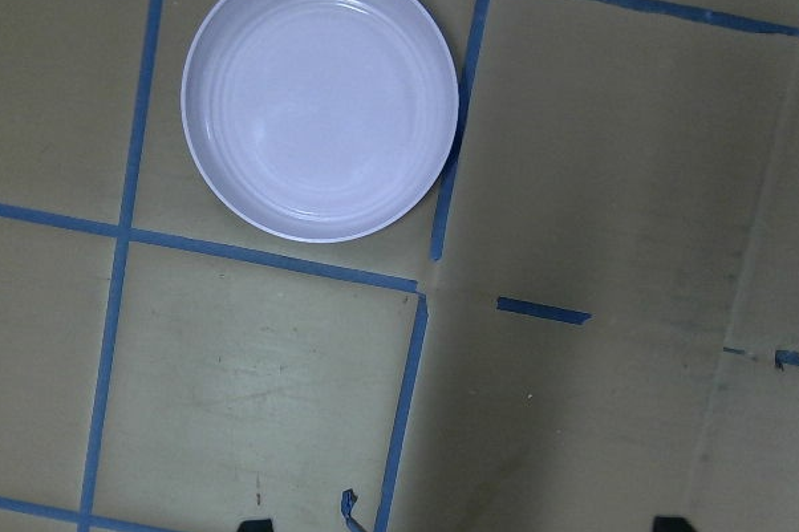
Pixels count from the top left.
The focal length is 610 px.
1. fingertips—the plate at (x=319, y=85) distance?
about 382 mm
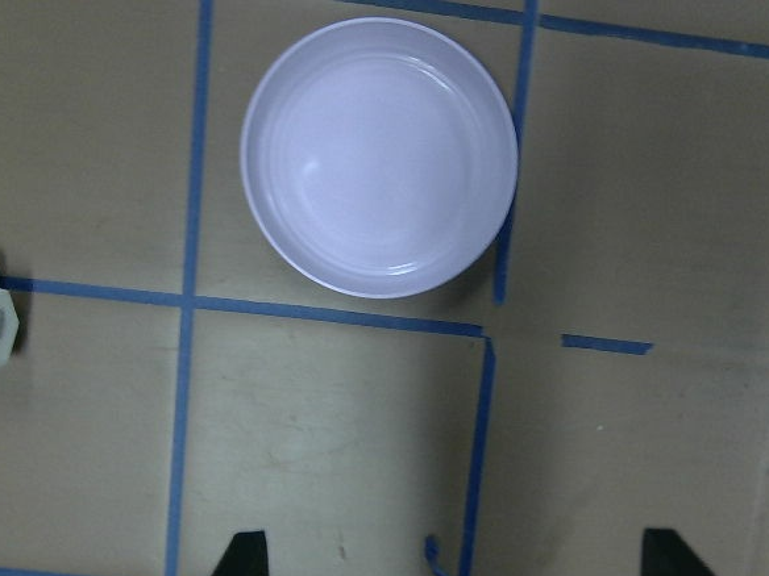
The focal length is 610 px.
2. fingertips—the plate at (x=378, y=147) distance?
about 357 mm
